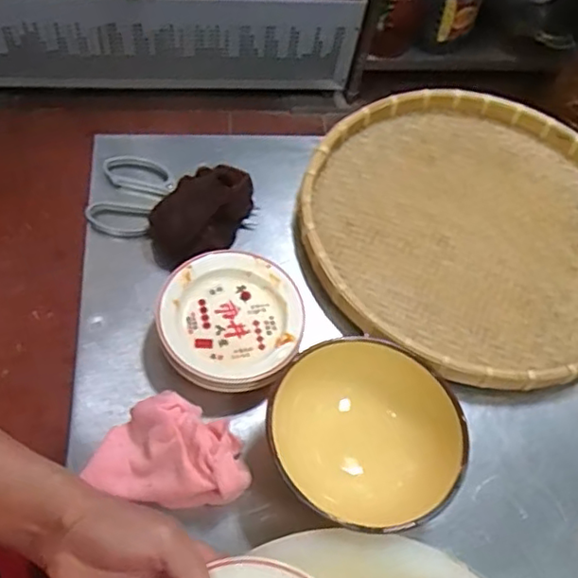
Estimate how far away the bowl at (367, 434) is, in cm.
60.3
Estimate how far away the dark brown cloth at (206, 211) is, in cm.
74.4
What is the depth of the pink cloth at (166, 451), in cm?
59.7
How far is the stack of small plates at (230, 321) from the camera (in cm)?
67.7
